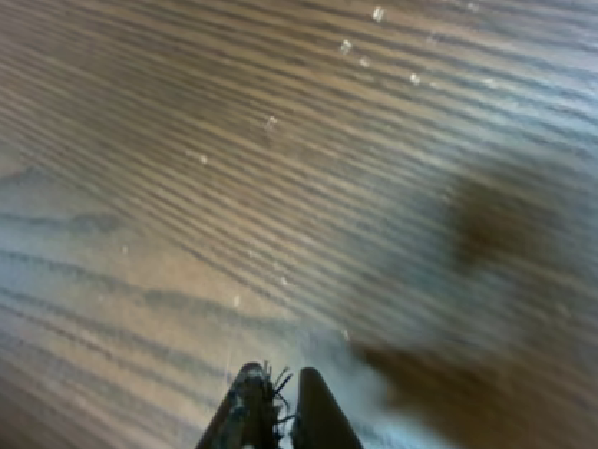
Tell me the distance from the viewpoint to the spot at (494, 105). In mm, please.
105 millimetres
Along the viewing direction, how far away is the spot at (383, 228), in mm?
115 millimetres
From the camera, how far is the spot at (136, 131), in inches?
5.8 inches
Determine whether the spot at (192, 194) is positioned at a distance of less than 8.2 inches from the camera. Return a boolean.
true
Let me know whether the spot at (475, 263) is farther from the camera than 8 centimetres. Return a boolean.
true
